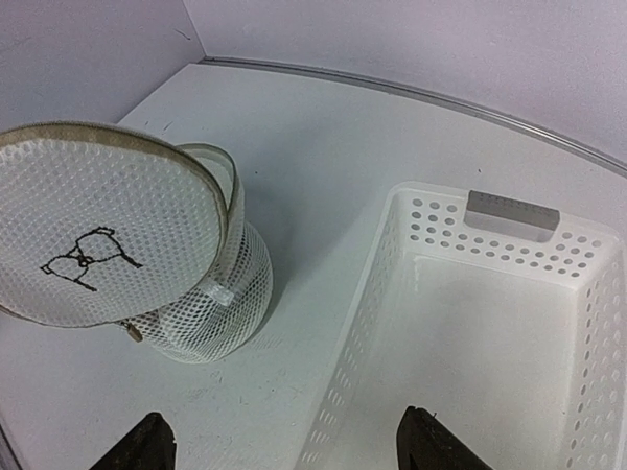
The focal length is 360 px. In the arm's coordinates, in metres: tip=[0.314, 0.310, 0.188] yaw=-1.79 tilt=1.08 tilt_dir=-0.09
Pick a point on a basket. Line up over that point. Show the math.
Basket: at (486, 315)
Going straight down, the gripper lands at: (345, 454)
Error right in the image ≈ 0.135 m
Error up in the image ≈ 0.101 m
Image right, in the arm's axes = (cos(yaw), sin(yaw)) = (cos(-1.79), sin(-1.79)) = (-0.217, -0.976)
Image up, in the arm's axes = (-sin(yaw), cos(yaw)) = (0.976, -0.217)
Move = error right × image right + error up × image up = 0.135 × (-0.217, -0.976) + 0.101 × (0.976, -0.217) = (0.069, -0.154) m
Goal = tip + move = (0.314, 0.310) + (0.069, -0.154) = (0.383, 0.156) m
Length of the move = √(0.069² + (-0.154)²) = 0.169 m
Lined up already (within 0.02 m)? 0.169 ≥ 0.02, so no
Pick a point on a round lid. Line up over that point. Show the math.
Round lid: at (91, 224)
Going straight down, the gripper lands at: (345, 454)
Error right in the image ≈ -0.087 m
Error up in the image ≈ 0.084 m
Image right, in the arm's axes = (cos(yaw), sin(yaw)) = (cos(-1.79), sin(-1.79)) = (-0.217, -0.976)
Image up, in the arm's axes = (-sin(yaw), cos(yaw)) = (0.976, -0.217)
Move = error right × image right + error up × image up = -0.087 × (-0.217, -0.976) + 0.084 × (0.976, -0.217) = (0.101, 0.067) m
Goal = tip + move = (0.314, 0.310) + (0.101, 0.067) = (0.415, 0.377) m
Length of the move = √(0.101² + 0.067²) = 0.121 m
Lined up already (within 0.02 m)? 0.121 ≥ 0.02, so no
